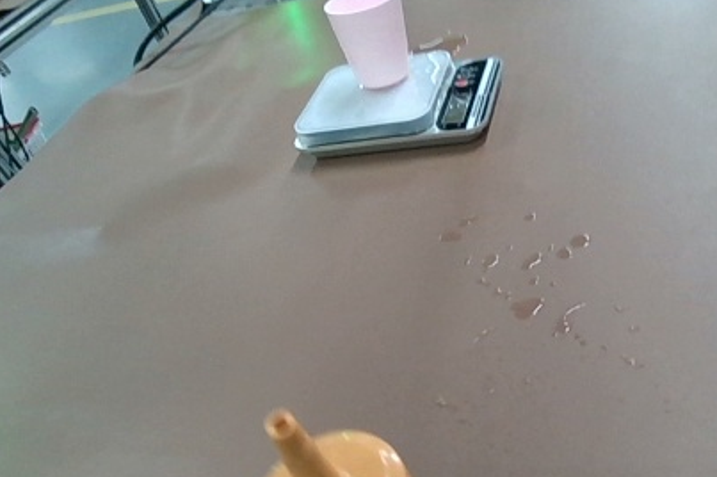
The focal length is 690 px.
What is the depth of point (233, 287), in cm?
58.8
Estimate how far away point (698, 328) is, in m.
0.439
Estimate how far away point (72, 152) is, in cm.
88.1
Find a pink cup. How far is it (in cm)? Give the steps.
Position in the image: (363, 13)
Opposite edges: (338, 41), (405, 30)
Apparent size = sqrt((405 - 338)**2 + (41 - 30)**2) = 68 px
Actual size ~ 6.6 cm
Depth = focal length * actual size / apparent size = 690 * 6.6 / 68 = 67.0 cm
